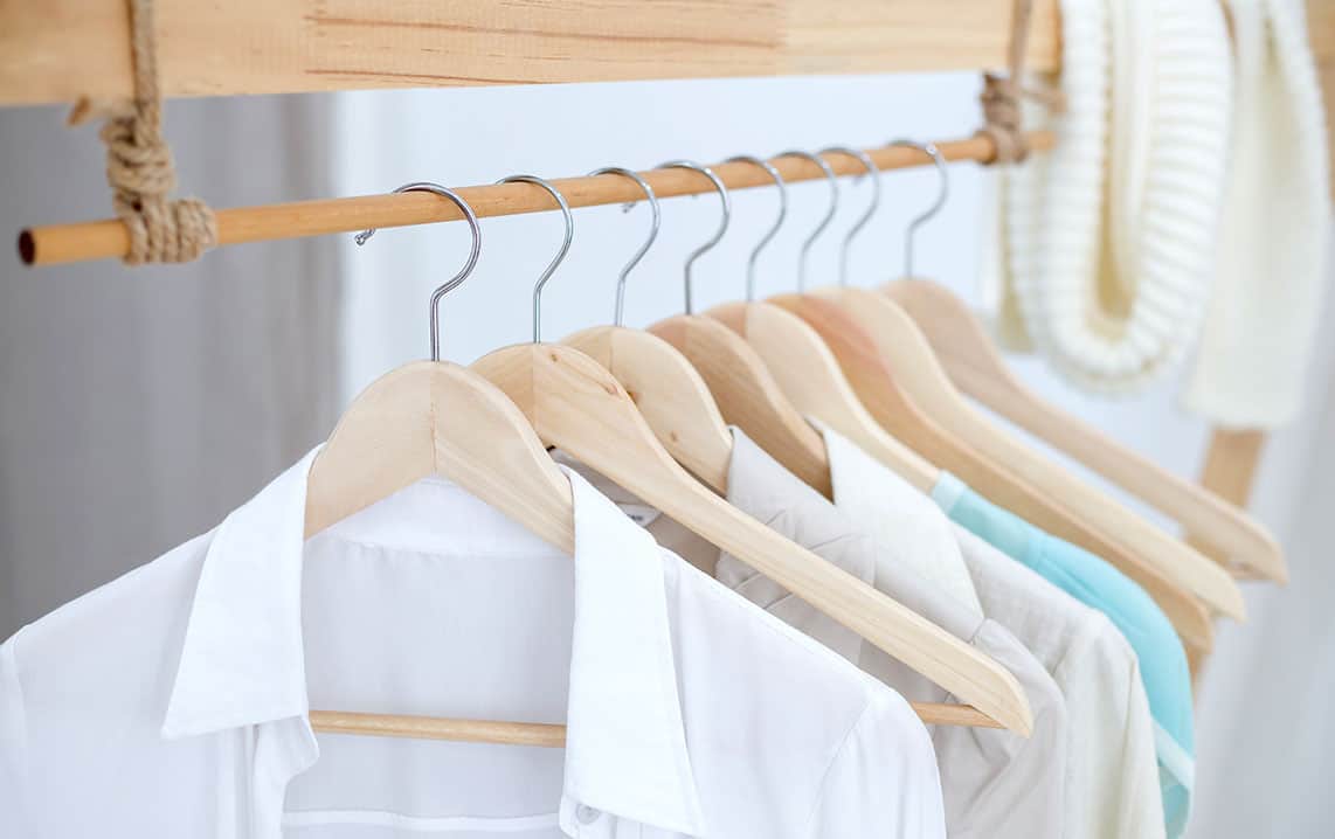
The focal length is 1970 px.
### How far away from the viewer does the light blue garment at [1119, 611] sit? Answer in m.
1.009 metres

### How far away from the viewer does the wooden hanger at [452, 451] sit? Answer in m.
0.895 metres

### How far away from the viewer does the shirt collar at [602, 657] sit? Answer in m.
0.875 metres

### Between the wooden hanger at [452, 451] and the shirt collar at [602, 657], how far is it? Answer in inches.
4.6 inches

